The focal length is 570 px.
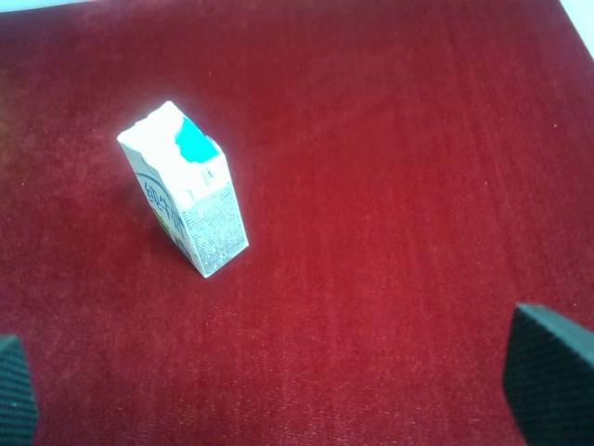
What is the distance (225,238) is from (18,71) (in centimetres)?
30.3

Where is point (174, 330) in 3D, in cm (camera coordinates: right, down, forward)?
(-8.8, 6.5, 39.2)

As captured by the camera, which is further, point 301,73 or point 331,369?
point 301,73

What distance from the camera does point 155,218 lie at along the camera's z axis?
0.44 metres

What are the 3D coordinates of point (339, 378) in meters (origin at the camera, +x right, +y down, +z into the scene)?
(0.024, 0.093, 0.369)

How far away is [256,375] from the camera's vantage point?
0.37 meters

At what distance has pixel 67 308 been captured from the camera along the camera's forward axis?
404mm

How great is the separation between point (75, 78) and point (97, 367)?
0.29 m

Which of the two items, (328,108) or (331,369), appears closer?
(331,369)

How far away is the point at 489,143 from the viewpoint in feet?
1.54

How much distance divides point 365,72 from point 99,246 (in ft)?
0.91

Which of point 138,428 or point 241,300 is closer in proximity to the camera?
point 138,428

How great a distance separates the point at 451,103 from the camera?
49.4cm

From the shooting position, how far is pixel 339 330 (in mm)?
387

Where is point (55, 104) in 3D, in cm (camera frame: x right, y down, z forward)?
(-22.1, -11.6, 51.4)

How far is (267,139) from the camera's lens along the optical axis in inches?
18.92

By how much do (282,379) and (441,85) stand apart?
0.30 m

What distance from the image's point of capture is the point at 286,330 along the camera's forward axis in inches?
15.29

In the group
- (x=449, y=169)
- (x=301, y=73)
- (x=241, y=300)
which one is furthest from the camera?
(x=301, y=73)

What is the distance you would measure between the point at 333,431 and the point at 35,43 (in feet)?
1.53

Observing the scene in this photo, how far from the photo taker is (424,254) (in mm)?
415

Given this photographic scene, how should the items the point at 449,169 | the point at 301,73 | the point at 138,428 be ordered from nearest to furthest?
the point at 138,428, the point at 449,169, the point at 301,73

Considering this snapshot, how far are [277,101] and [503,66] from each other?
0.677 feet
